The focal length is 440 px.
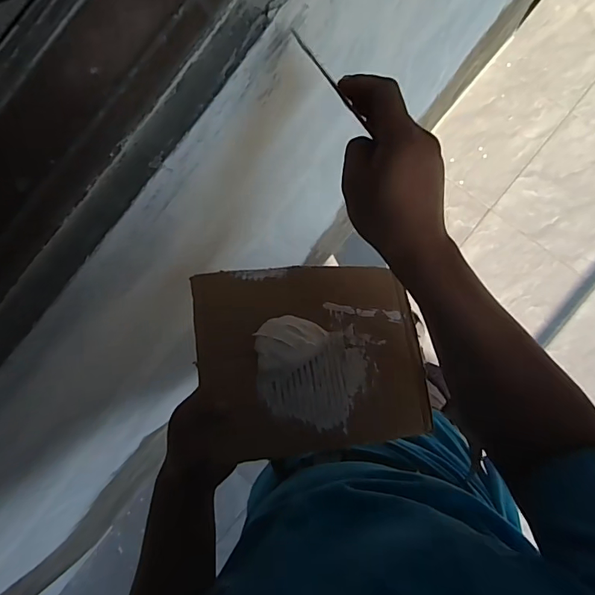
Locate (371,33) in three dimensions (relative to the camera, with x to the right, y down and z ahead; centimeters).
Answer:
(8.4, -29.9, 50.1)

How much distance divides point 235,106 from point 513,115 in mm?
1327

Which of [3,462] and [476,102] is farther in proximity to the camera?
[476,102]

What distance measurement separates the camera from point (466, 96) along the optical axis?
1413 millimetres

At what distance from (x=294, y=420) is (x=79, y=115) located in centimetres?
30.9

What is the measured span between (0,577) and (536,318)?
4.736 ft

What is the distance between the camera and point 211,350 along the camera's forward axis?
1.430 ft

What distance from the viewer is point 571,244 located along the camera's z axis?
4.505 feet

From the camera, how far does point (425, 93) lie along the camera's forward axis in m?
0.946

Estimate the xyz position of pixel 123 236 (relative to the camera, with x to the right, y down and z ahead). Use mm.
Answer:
(-142, -49, 360)

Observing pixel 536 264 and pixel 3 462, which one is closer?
pixel 3 462

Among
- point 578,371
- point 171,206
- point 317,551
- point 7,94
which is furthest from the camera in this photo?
point 578,371

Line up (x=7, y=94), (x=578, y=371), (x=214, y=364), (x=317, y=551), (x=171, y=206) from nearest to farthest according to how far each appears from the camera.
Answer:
1. (x=7, y=94)
2. (x=317, y=551)
3. (x=171, y=206)
4. (x=214, y=364)
5. (x=578, y=371)

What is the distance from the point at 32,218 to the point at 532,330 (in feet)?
4.609

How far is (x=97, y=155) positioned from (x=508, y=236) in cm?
133.3

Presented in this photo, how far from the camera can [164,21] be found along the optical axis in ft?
0.971

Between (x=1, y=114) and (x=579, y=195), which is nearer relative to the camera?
(x=1, y=114)

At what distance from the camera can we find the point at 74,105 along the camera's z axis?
0.282m

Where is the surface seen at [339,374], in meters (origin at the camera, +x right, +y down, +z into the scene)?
(0.043, 0.079, 0.452)

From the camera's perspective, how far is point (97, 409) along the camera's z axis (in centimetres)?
60.4

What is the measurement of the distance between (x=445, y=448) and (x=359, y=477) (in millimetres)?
196

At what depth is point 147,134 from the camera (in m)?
0.342

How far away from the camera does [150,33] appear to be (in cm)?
29.3
